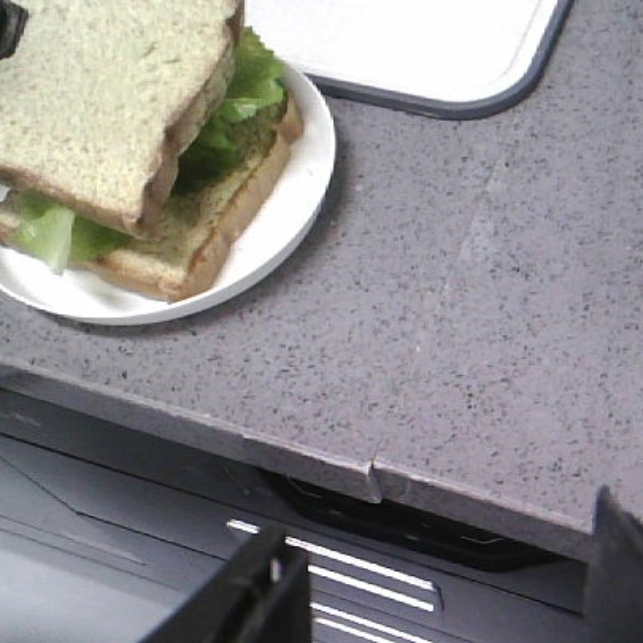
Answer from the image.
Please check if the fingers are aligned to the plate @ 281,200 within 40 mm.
no
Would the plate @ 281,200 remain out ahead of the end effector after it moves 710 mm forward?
no
